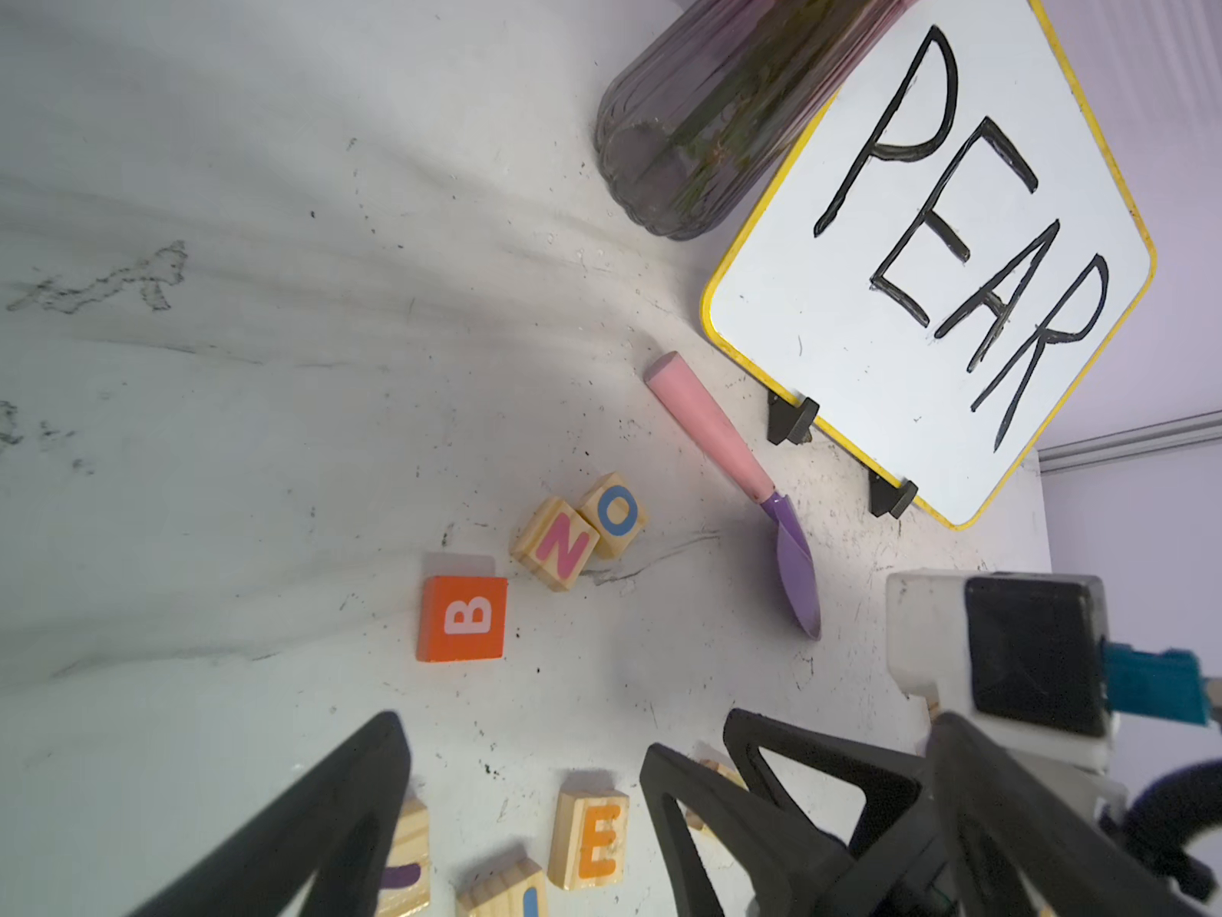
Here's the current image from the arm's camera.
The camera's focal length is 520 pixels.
Q1. Give me the depth of the block located at (556, 544). Use a full sentence.
A1. The block located at (556, 544) sits 23.6 cm from the camera.

Q2. How wide does the block located at (556, 544) measure? Use a full sentence.
A2. The physical width of the block located at (556, 544) comes out to 3.1 cm.

Q3. What is the distance between the camera and the whiteboard located at (955, 185)? Use a full sentence.
A3. The whiteboard located at (955, 185) sits 35.6 cm from the camera.

